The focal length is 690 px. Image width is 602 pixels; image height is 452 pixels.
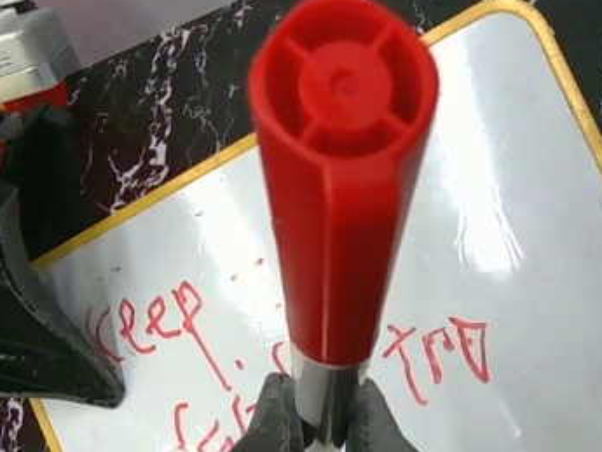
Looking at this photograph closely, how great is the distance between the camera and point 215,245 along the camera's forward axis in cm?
31.7

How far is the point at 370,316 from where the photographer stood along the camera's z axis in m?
0.070

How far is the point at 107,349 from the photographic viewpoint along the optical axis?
1.096 feet

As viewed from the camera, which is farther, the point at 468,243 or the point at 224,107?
the point at 224,107

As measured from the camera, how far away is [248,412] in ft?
1.001

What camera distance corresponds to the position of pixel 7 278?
0.287m

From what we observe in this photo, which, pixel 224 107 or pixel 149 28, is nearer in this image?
pixel 224 107

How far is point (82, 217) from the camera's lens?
1.191 feet

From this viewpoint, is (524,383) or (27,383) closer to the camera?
(524,383)

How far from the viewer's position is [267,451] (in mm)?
99

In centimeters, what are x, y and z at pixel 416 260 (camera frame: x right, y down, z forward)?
(5.0, 1.5, 29.5)

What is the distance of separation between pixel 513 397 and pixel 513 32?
14.8 centimetres

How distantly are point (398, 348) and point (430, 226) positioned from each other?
0.183ft

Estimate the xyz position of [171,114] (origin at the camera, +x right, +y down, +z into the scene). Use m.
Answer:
(-0.116, -0.099, 0.638)

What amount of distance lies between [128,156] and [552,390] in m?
0.462

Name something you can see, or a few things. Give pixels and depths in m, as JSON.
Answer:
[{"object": "whiteboard", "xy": [559, 283], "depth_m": 0.278}, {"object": "writing", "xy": [445, 356], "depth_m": 0.292}, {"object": "marker", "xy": [341, 178], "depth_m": 0.048}]

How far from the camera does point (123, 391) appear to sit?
1.074 ft

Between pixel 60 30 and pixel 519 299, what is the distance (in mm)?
216
